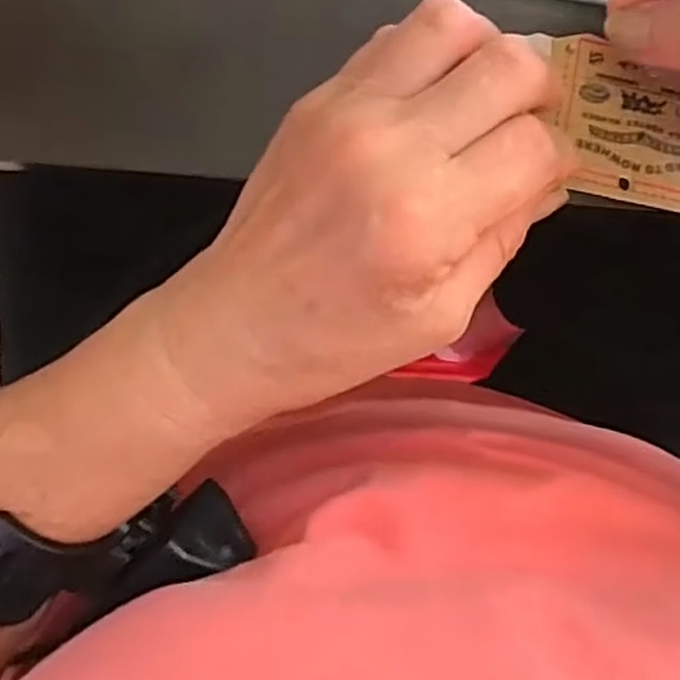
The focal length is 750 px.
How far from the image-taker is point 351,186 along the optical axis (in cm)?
18.7

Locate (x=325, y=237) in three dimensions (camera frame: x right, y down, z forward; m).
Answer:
(-0.003, -0.028, 0.194)

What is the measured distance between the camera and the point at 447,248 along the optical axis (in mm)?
190

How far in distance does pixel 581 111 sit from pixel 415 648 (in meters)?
0.173

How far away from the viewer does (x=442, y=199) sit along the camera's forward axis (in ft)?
0.610

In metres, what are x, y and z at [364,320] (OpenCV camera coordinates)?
(0.007, -0.007, 0.204)

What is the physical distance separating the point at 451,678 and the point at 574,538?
71mm

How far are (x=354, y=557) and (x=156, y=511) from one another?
0.250 ft

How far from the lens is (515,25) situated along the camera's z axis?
0.808 ft

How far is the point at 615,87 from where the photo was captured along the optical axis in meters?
0.245

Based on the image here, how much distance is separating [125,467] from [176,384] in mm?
31

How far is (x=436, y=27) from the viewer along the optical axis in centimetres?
19.3

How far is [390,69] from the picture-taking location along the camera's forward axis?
197 mm

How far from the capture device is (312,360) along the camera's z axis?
0.210 m

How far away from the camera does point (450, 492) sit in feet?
0.897

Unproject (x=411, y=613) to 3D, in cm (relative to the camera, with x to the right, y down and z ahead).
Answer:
(2.0, 6.9, 21.8)

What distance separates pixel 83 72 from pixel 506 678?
227 mm
